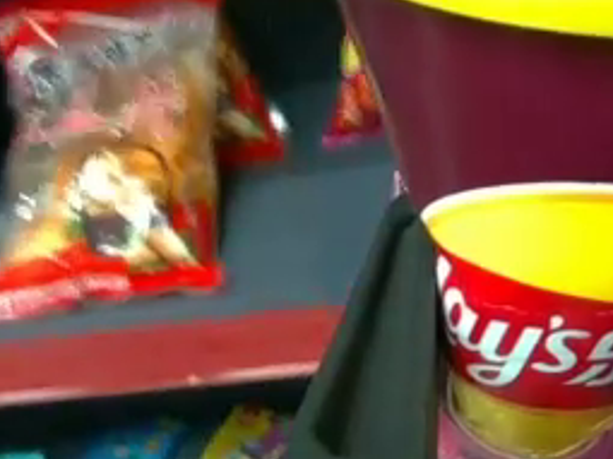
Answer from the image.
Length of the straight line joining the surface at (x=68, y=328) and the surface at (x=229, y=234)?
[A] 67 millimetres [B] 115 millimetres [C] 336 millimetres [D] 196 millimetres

B

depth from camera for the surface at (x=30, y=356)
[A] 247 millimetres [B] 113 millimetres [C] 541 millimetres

C

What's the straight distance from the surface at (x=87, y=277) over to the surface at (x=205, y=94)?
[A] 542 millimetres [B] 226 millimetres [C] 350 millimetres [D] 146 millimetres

D

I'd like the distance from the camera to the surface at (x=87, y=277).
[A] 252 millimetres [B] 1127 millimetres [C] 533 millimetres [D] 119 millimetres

C

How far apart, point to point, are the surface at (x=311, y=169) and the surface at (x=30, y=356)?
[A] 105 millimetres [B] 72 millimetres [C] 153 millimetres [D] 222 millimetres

D

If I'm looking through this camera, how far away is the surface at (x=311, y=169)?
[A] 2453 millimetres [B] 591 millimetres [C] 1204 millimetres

B

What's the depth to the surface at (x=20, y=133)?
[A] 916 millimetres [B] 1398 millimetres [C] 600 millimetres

C

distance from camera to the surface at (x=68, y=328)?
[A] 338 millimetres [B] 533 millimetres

B

